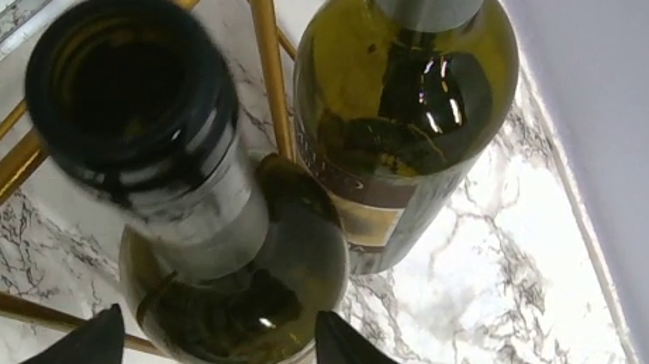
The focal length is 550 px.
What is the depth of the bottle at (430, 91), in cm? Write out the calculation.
Physical size ≈ 7.0 cm
Edges: (294, 91), (513, 91)
Size in pixels = 513 - 294 = 219 px
Distance = focal length × physical size / size in pixels = 550 × 7.0 / 219 = 17.6 cm
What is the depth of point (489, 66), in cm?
16.4
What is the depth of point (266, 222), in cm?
13.4
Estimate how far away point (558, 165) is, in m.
0.467
